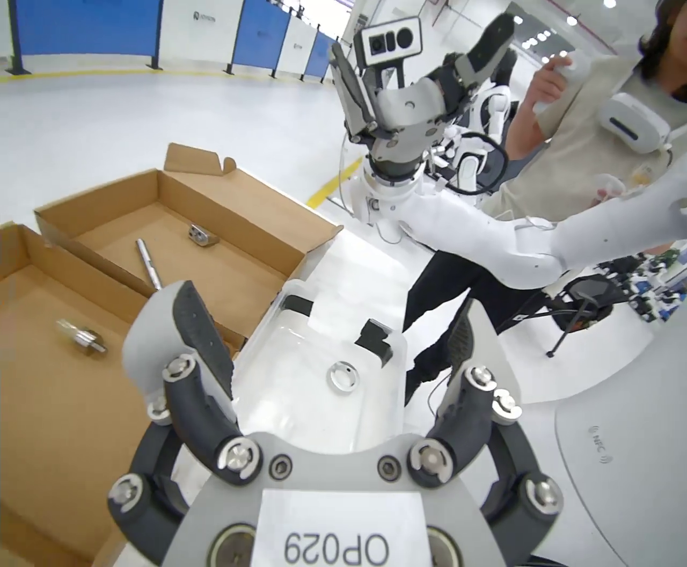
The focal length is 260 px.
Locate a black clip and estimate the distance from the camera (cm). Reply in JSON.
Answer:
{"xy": [375, 340], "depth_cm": 39.1}

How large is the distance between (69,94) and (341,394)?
2.847 m

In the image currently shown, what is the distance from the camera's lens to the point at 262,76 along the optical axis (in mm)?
3965

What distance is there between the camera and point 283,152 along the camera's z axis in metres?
2.440

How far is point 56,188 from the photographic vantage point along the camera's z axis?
3.791ft

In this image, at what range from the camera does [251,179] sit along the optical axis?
666mm

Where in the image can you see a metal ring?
[343, 377]

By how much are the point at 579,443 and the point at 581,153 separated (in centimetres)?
59.8

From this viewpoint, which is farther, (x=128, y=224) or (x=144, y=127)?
(x=144, y=127)

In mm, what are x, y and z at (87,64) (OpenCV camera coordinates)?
(-2269, -2061, 2073)

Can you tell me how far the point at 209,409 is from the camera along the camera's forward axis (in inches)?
2.76

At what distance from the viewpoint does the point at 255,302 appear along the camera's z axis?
42.9 cm

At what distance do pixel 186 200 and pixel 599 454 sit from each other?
66.8 cm

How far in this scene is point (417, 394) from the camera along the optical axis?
4.476 feet

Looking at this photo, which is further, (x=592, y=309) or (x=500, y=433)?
(x=592, y=309)

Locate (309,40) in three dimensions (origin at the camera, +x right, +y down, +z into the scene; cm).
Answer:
(-40.6, -407.2, 399.2)

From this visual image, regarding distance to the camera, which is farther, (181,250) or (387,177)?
(181,250)

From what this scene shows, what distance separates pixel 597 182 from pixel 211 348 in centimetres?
75.2

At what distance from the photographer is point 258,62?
3584mm
